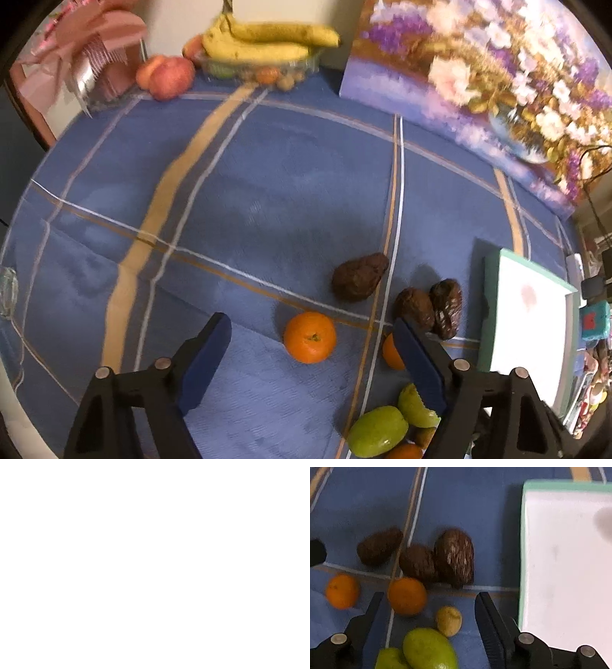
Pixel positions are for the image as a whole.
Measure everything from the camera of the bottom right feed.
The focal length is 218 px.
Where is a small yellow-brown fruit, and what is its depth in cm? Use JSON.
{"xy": [448, 621], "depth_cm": 17.5}
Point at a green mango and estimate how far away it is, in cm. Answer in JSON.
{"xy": [431, 653], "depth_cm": 15.1}
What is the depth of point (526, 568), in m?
0.179
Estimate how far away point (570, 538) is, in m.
0.187
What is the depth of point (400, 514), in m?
0.267
